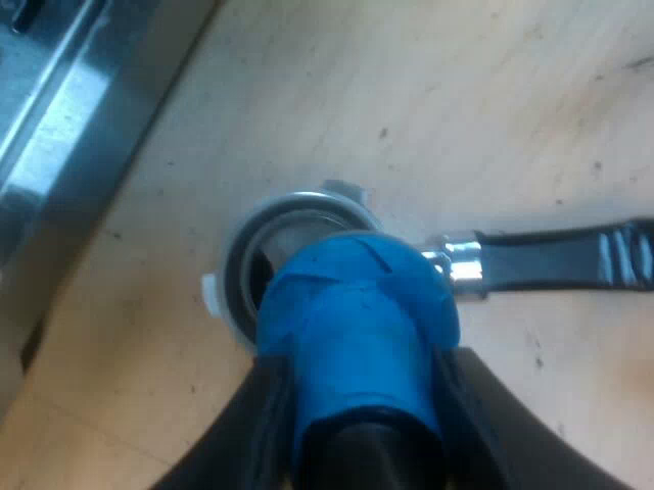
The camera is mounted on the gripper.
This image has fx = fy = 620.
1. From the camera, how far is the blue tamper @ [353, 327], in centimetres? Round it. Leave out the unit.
12
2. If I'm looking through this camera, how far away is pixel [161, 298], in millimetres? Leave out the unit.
234
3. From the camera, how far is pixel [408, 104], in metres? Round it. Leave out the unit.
0.25
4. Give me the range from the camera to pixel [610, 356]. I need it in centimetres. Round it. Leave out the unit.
24
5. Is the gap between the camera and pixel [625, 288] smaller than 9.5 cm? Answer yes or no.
No.
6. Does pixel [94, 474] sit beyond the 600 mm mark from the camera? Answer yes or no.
No.
